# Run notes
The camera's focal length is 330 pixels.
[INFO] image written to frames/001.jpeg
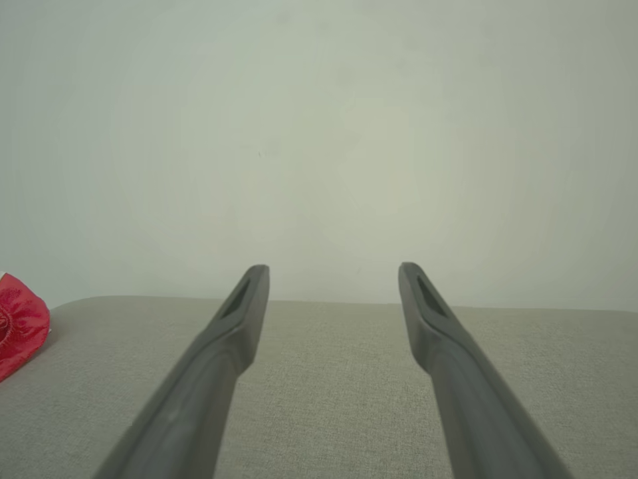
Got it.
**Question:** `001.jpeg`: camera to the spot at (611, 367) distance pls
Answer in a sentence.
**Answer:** The image puts the spot at (611, 367) at a depth of 0.308 m.

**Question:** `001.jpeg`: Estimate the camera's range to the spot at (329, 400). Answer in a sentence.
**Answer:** The camera sees the spot at (329, 400) at a depth of 0.308 m.

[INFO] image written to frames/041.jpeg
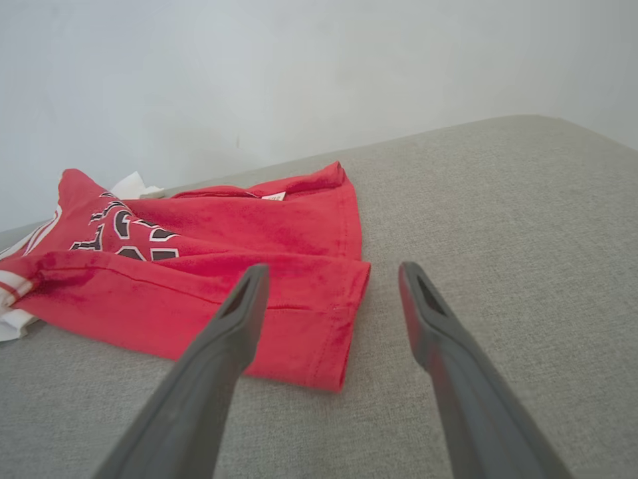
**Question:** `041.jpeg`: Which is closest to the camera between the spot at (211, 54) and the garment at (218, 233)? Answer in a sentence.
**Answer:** Between the spot at (211, 54) and the garment at (218, 233), the one that comes first in depth is the garment at (218, 233).

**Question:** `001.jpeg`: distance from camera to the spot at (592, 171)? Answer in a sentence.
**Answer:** Looking through the camera, the spot at (592, 171) is about 0.514 m away.

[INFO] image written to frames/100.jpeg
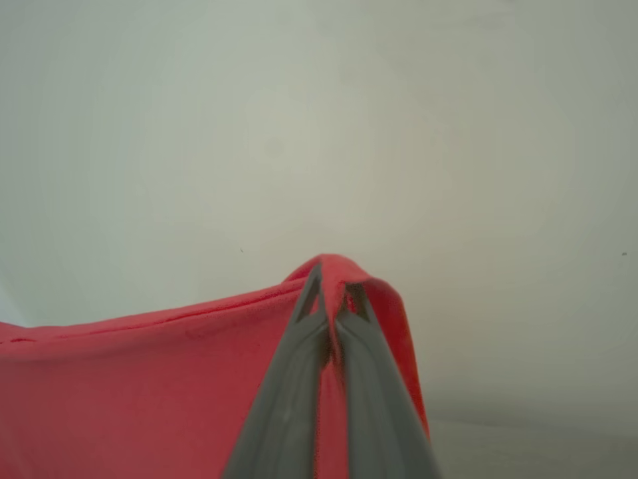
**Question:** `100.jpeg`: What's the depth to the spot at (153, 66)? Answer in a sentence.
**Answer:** The camera sees the spot at (153, 66) at a depth of 0.567 m.

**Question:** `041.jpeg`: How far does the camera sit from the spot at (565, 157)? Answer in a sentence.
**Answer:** The spot at (565, 157) lies at roughly 0.310 m from the camera.

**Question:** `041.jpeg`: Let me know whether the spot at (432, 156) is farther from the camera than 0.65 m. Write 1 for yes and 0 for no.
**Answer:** 0

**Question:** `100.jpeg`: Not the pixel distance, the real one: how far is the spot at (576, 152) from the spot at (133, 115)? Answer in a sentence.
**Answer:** From the spot at (576, 152) to the spot at (133, 115) it is 0.690 m.

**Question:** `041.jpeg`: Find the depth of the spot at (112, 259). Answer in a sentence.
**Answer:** The camera is separated from the spot at (112, 259) by 0.263 m.

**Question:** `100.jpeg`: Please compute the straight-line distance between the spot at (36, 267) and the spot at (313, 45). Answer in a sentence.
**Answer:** The direct distance between the spot at (36, 267) and the spot at (313, 45) works out to 0.992 m.

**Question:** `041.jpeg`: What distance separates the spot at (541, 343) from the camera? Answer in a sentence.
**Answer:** The spot at (541, 343) lies at roughly 0.161 m from the camera.

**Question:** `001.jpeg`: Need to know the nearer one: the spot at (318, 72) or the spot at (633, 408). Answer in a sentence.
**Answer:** Between the spot at (318, 72) and the spot at (633, 408), the one closer to the camera is the spot at (633, 408).

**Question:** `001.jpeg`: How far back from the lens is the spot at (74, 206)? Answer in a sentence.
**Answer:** The distance from the camera to the spot at (74, 206) is 0.866 m.

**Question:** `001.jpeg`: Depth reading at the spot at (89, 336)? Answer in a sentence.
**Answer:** The range from the camera to the spot at (89, 336) is 0.491 m.

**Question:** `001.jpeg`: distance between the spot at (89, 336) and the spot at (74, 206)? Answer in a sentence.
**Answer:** Measured point to point, the spot at (89, 336) and the spot at (74, 206) are 0.516 m apart.

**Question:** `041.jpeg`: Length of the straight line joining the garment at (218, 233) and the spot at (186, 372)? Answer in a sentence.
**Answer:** The distance separating the garment at (218, 233) and the spot at (186, 372) is roughly 0.232 m.

